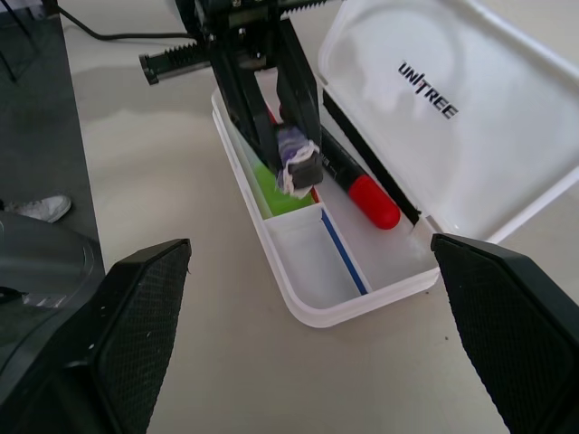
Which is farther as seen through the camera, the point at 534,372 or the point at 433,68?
the point at 433,68

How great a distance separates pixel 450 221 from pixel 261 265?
0.105m

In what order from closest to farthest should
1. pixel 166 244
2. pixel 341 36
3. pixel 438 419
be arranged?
pixel 166 244, pixel 438 419, pixel 341 36

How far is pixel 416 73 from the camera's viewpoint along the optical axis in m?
0.214

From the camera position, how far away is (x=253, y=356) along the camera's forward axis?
171mm

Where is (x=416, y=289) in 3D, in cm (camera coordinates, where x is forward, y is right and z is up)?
(18.4, 6.7, -3.8)

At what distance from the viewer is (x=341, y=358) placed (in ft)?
0.555

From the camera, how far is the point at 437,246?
103 mm

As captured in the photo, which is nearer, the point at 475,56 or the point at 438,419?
the point at 438,419

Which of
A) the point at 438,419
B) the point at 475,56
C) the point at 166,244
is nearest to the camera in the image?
the point at 166,244

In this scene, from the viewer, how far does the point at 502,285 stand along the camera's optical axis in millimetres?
71

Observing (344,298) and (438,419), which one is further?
(344,298)

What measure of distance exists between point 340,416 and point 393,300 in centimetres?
6.1

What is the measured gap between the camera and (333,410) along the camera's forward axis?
0.154 m

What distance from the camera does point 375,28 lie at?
0.793 feet

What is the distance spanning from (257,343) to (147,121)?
0.647 feet

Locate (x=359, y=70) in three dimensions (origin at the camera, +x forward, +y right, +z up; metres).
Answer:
(0.255, 0.053, 0.104)

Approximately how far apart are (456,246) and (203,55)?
0.152 metres

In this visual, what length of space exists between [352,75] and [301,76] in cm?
12.1

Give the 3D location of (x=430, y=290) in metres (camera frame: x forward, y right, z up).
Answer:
(0.189, 0.077, -0.040)

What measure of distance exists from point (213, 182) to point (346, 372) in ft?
0.468

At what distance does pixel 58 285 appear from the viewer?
42.4 centimetres

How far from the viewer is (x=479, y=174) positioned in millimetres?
181
